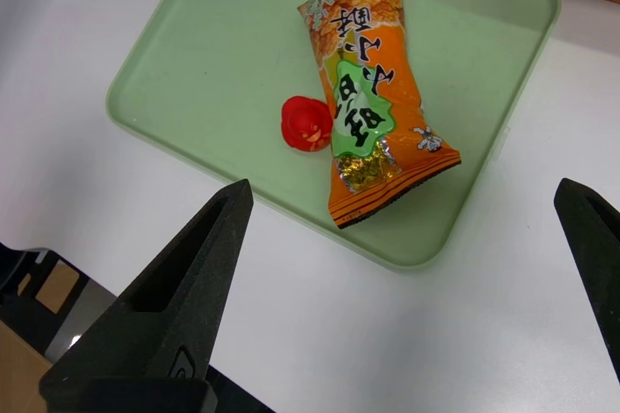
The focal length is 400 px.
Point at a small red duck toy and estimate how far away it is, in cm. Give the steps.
Location: (305, 124)
Edge pixels: (306, 97), (306, 151)
Size in the image = 151 - 97 = 54 px
Actual size ≈ 4.6 cm
Distance = focal length * actual size / size in the image = 400 * 4.6 / 54 = 34.1 cm
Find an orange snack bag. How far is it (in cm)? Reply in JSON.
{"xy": [365, 102], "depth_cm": 28.2}
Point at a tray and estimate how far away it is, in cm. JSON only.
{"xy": [207, 78], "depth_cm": 39.4}
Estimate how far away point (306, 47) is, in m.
0.373
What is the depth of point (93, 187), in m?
0.402
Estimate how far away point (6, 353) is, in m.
1.362
